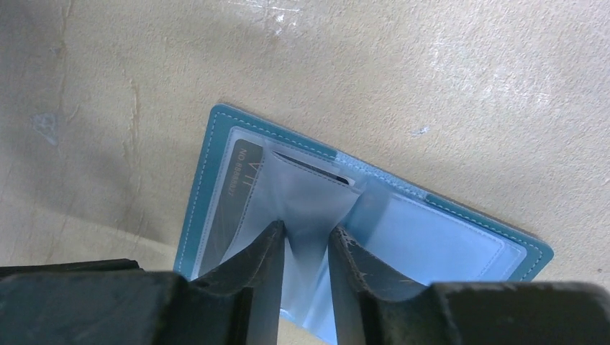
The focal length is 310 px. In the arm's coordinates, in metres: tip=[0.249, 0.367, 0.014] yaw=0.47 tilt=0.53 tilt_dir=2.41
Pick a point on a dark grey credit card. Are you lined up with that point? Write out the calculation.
Dark grey credit card: at (247, 156)
Spot straight below the gripper: (308, 228)
Error right in the picture ≈ -0.028 m
Error up in the picture ≈ 0.035 m
Picture right, in the arm's axes = (cos(yaw), sin(yaw)) = (cos(0.47), sin(0.47)) = (0.892, 0.453)
Picture up, in the arm's axes = (-sin(yaw), cos(yaw)) = (-0.453, 0.892)
Move = error right · picture right + error up · picture up = -0.028 · (0.892, 0.453) + 0.035 · (-0.453, 0.892) = (-0.041, 0.019) m
New position = tip + move = (0.249, 0.367) + (-0.041, 0.019) = (0.208, 0.386) m
Length of the move = √((-0.041)² + 0.019²) = 0.045 m
Lined up (within 0.02 m)? 0.045 ≥ 0.02, so no
